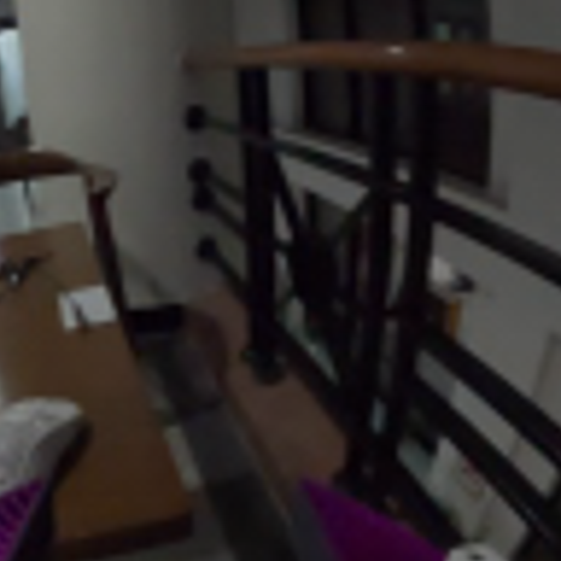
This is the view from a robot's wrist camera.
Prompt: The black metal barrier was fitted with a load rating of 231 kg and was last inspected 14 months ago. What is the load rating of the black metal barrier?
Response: 231 kg

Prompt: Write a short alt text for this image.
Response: A dim, blurry view of a wooden table beside a black metal railing with a wooden handrail.

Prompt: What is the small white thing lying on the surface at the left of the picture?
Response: It looks like a piece of paper

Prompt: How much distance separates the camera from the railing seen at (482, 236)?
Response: 2.0ft.

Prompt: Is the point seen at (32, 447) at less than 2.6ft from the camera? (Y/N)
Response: Y.

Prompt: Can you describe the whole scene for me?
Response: This is a dimly lit indoor spot, with a brown wooden table on the left and a black barred railing topped by a wooden rail on the right. Past the railing there is a pale wall with a dark window or opening, and a lower area can be seen through the bars. Purple parts, probably belonging to the gripper, poke in at the bottom edge.

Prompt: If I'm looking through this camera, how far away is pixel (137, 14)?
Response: 4.9ft.

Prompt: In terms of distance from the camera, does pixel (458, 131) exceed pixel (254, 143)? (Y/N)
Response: Y.

